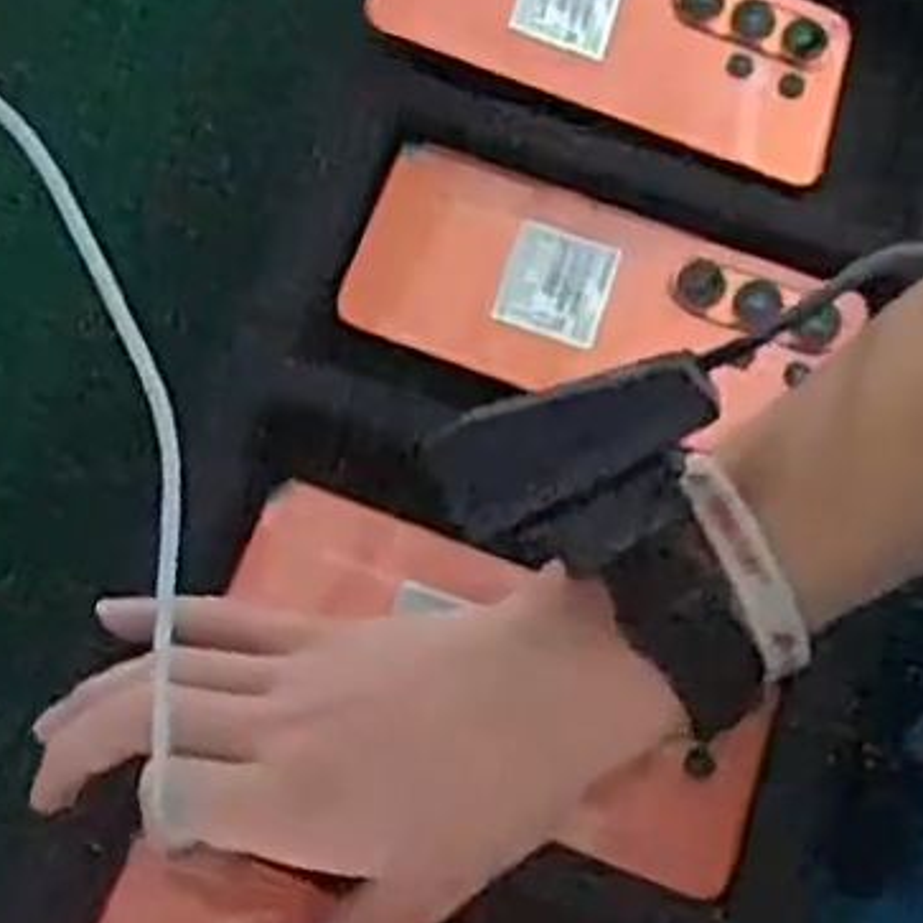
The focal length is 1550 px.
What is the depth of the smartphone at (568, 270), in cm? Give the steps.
Opposite edges: (374, 203), (827, 356)
Actual span across the line of sight: about 16.5 cm
Span in pixels = sqrt((827 - 374)^2 + (356 - 203)^2) = 478 px
Distance from the camera = focal length * actual span / span in pixels = 1550 * 16.5 / 478 = 53.5 cm
